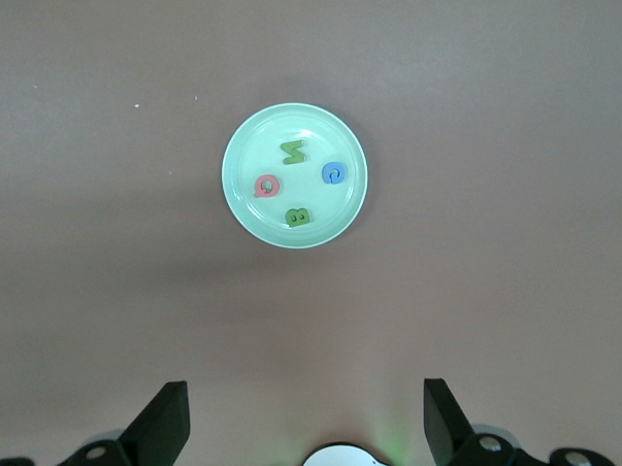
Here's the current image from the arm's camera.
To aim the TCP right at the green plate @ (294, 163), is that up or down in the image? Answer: Up.
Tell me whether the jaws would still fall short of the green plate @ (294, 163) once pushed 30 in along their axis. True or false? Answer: False.
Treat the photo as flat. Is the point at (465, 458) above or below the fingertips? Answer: Below.
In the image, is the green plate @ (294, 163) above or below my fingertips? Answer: Above.
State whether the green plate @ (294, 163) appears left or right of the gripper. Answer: Left.
